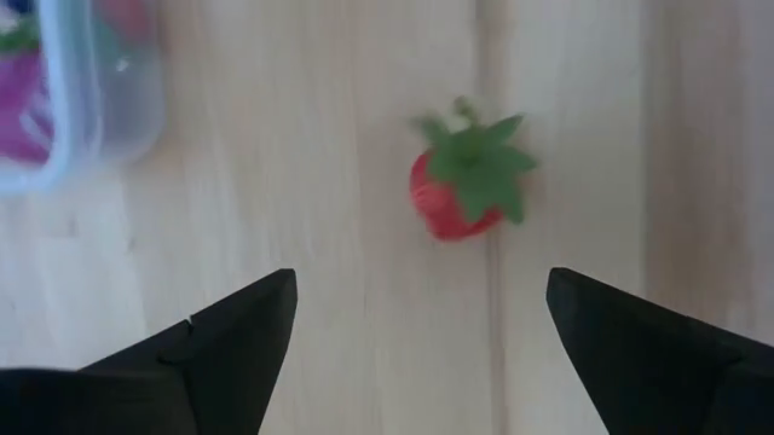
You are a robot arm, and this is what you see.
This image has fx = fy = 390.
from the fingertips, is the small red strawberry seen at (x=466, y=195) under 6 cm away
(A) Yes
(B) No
(A)
